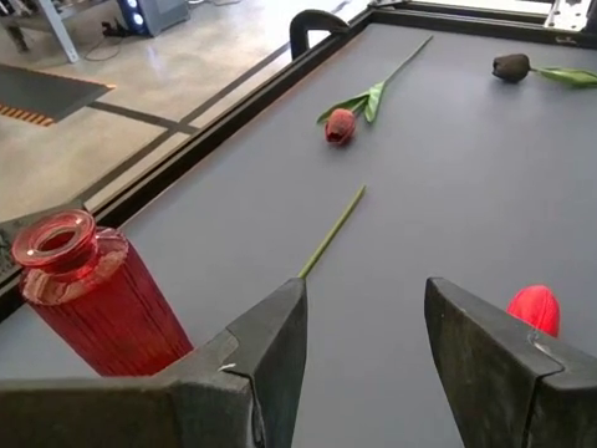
Query: If you want to line up with the red vase at (90,293), is it a left or a right move?
Result: left
Query: Forward distance along the gripper's pointing direction, fingertips to the red vase at (90,293)?
Result: 7.3 cm
